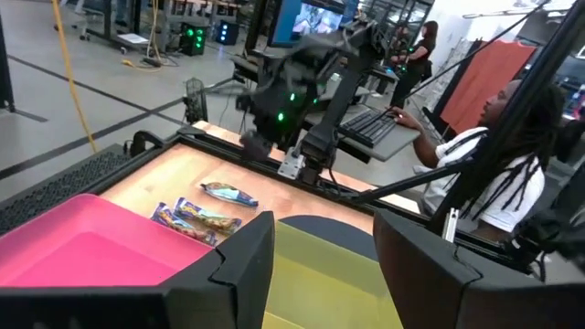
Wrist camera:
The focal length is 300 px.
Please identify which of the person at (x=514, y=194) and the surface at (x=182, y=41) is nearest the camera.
The person at (x=514, y=194).
